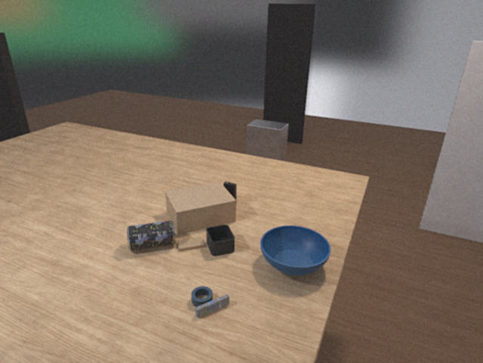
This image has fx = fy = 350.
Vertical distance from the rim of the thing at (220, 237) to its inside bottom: 42mm
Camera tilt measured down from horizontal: 26°
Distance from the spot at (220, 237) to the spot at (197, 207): 107mm
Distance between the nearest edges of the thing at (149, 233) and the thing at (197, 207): 12mm
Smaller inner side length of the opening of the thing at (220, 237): 59mm
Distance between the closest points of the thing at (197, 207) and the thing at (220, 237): 60mm
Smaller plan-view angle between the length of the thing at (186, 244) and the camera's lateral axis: 17°
